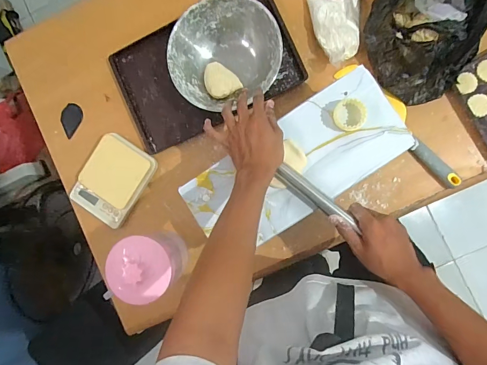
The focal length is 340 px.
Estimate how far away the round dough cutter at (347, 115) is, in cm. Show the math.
Edge pixels: (332, 114), (367, 114)
Actual size across the view ~ 5.6 cm
Apparent size = 367 - 332 = 35 px
Distance from the camera = focal length * actual size / apparent size = 340 * 5.6 / 35 = 54.4 cm
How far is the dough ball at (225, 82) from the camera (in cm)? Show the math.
Edge pixels: (209, 63), (229, 96)
Actual size across the view ~ 8.0 cm
Apparent size = sqrt((229 - 209)**2 + (96 - 63)**2) = 39 px
Distance from the camera = focal length * actual size / apparent size = 340 * 8.0 / 39 = 69.7 cm
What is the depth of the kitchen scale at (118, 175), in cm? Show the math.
Edge pixels: (135, 145), (90, 213)
Actual size across the view ~ 17.8 cm
Apparent size = sqrt((135 - 90)**2 + (213 - 145)**2) = 82 px
Distance from the camera = focal length * actual size / apparent size = 340 * 17.8 / 82 = 73.8 cm
